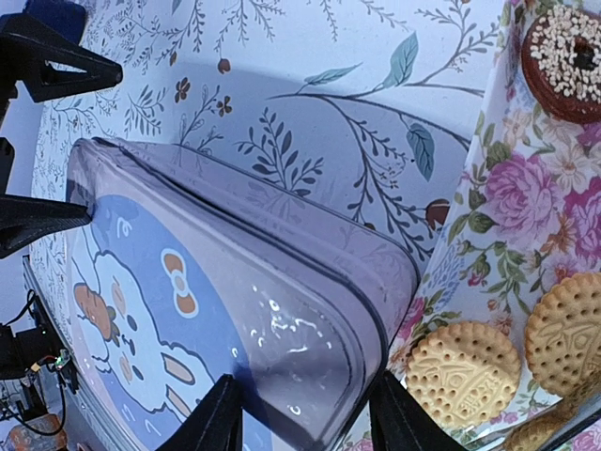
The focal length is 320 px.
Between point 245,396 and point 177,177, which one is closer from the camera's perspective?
point 245,396

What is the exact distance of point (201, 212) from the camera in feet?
0.317

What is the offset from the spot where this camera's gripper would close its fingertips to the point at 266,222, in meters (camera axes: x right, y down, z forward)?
(-0.012, -0.053, 0.004)

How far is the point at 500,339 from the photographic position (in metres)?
0.097

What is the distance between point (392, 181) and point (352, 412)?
90 millimetres

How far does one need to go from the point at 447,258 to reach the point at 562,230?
48mm

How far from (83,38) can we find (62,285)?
32.6 centimetres

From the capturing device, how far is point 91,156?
0.416 feet

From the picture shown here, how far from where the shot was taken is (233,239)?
0.087 meters

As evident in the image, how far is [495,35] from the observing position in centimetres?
9.9

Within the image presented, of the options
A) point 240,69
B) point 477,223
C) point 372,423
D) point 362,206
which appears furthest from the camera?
point 240,69

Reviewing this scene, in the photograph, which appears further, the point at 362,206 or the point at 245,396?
the point at 362,206

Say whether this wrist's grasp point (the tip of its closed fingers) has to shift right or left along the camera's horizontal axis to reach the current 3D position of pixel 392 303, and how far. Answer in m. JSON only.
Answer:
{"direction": "right", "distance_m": 0.025}

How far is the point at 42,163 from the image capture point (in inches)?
14.66

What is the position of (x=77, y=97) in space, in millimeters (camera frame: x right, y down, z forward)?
(-262, -148, 291)

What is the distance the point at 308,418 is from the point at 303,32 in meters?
0.165

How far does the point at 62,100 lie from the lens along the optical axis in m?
0.323

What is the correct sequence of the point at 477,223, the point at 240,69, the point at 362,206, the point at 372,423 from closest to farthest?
the point at 372,423 < the point at 477,223 < the point at 362,206 < the point at 240,69

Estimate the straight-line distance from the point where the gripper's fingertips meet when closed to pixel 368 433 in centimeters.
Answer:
7.7

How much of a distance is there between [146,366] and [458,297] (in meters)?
0.142

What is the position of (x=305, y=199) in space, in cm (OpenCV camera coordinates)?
(0.2, -1.1, 14.8)

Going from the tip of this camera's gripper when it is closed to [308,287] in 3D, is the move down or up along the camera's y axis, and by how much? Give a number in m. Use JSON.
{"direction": "up", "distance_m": 0.037}

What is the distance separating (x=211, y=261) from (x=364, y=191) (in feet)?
0.240

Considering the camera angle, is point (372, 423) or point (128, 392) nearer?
point (372, 423)

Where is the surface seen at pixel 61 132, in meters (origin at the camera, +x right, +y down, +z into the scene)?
(-0.309, -0.118, 0.321)

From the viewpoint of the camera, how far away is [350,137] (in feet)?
0.445

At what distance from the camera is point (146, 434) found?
0.487 feet
